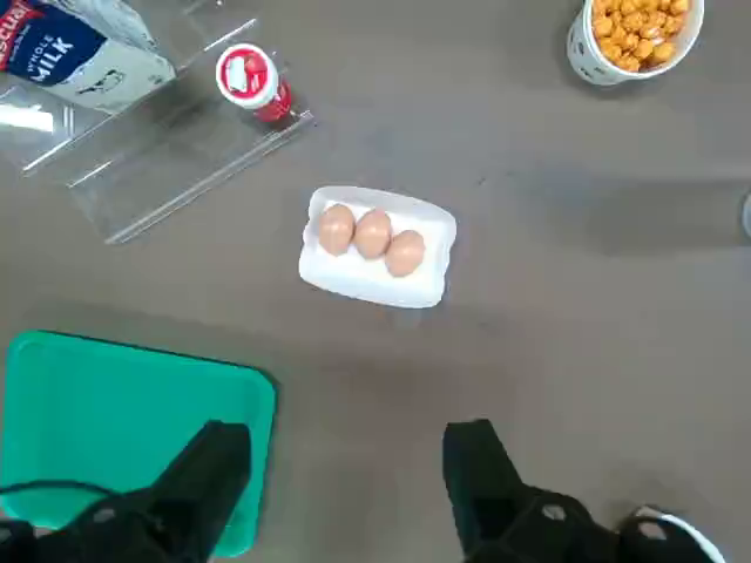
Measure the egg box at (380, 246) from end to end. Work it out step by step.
True span ≈ 17.4 cm
Endpoints: (304, 230), (449, 262)
Span in pixels = √((449 - 304)² + (262 - 230)²) = 148 px
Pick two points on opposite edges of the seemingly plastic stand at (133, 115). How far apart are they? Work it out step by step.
True span ≈ 32.3 cm
Endpoints: (33, 177), (263, 36)
Span in pixels = √((263 - 33)² + (177 - 36)²) = 270 px
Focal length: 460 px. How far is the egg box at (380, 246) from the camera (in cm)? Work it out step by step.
Distance = focal length · true span / span in pixels = 460 · 17.4 / 148 = 54.1 cm
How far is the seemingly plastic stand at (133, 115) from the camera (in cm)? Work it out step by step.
Distance = focal length · true span / span in pixels = 460 · 32.3 / 270 = 55.0 cm
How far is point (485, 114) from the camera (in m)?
0.524
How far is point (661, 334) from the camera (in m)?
0.566
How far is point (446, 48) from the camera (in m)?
0.513
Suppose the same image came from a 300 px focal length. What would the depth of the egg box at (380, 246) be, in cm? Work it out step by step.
Distance = focal length · true span / span in pixels = 300 · 17.4 / 148 = 35.3 cm
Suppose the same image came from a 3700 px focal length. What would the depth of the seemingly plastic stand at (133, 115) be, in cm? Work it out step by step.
Distance = focal length · true span / span in pixels = 3700 · 32.3 / 270 = 442.6 cm
